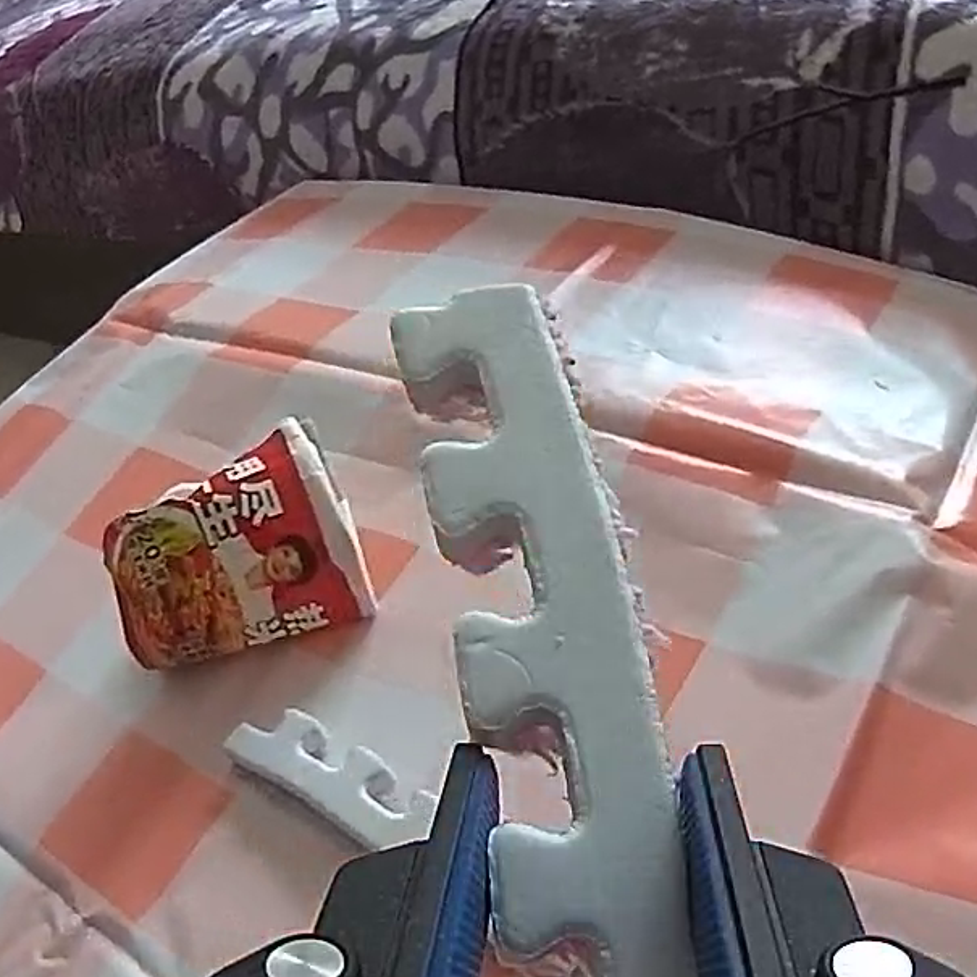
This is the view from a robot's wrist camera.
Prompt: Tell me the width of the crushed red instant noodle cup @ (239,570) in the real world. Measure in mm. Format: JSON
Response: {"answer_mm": 60}

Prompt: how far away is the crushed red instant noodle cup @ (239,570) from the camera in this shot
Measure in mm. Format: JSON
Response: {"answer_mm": 317}

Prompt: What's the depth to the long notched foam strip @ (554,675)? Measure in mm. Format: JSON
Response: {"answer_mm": 119}

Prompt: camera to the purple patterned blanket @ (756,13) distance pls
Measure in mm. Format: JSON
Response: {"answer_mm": 466}

